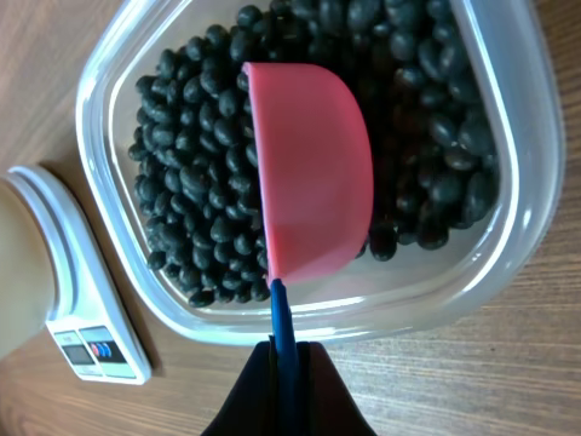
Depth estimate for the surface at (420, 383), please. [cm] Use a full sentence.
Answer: From the lens, the surface at (420, 383) is about 18.8 cm away.
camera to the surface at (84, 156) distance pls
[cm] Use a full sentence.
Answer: Relative to the camera, the surface at (84, 156) sits at a depth of 16.6 cm.
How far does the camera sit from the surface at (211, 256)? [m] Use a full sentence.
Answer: The z-distance from the camera to the surface at (211, 256) is 0.149 m.
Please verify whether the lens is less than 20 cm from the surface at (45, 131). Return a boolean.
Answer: False
